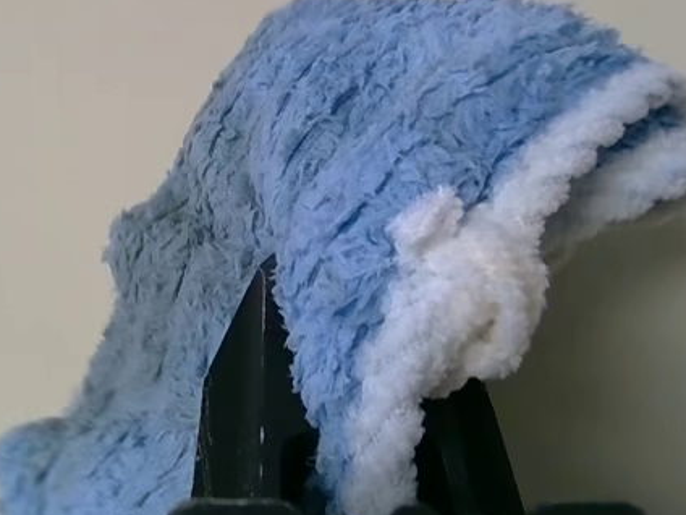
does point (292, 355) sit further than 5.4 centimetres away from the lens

yes

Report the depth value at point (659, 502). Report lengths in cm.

13.5

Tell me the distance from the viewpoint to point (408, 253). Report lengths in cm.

7.7

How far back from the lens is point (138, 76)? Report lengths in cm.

22.2

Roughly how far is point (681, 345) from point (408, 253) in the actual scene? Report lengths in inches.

3.7

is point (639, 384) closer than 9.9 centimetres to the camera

no

